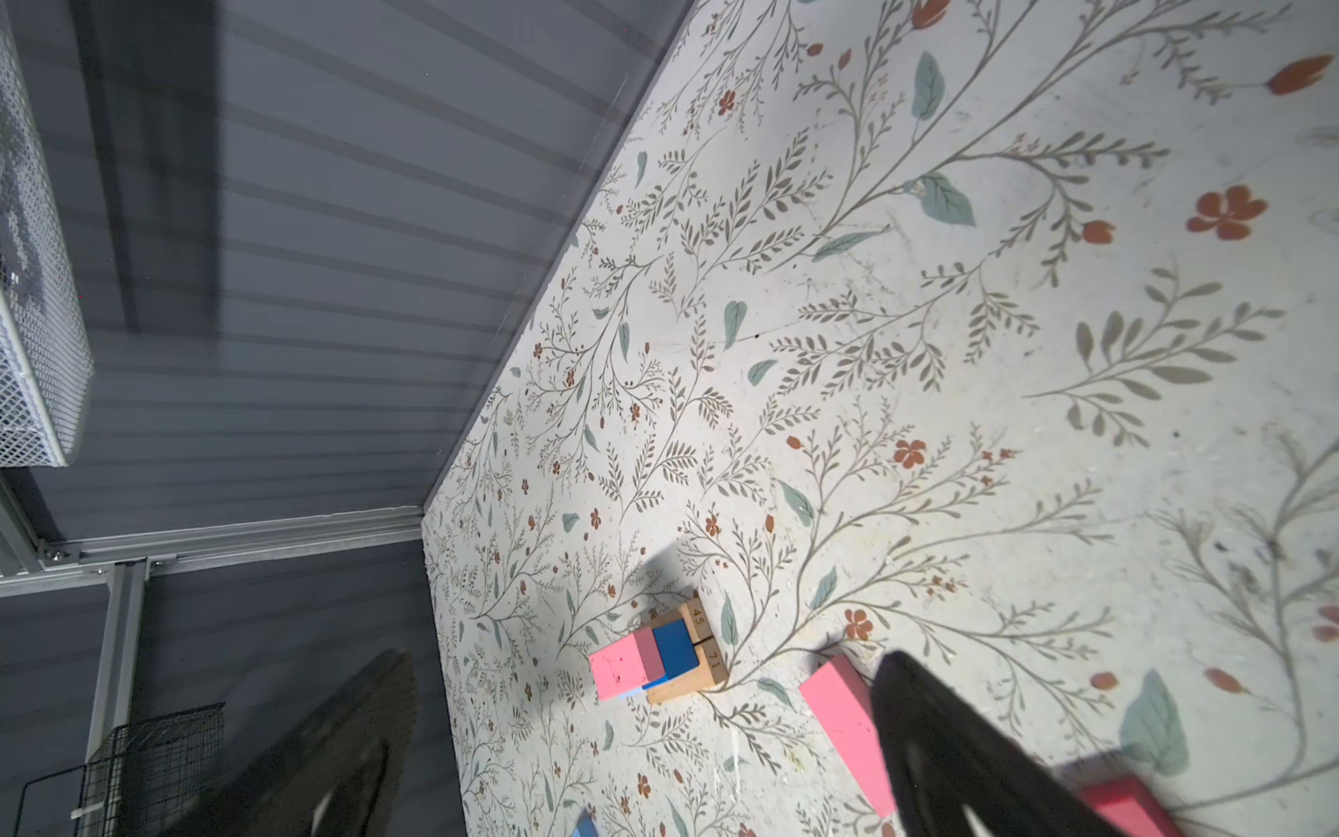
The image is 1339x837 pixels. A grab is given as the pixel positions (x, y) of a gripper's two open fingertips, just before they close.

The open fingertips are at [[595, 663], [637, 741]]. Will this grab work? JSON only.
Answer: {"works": false, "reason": "misses"}

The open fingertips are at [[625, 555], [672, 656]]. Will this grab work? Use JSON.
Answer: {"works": false, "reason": "finger_hits_object"}

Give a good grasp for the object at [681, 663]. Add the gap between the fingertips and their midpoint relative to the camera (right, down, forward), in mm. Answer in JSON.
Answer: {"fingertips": [[640, 599], [670, 713]], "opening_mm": 70, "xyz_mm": [6, 160, 326]}

